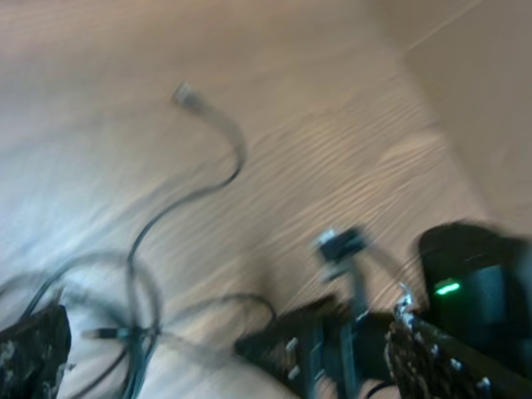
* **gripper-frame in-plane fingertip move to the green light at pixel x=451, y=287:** 13 cm right / 7 cm down
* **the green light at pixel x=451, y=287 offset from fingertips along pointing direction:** 10 cm
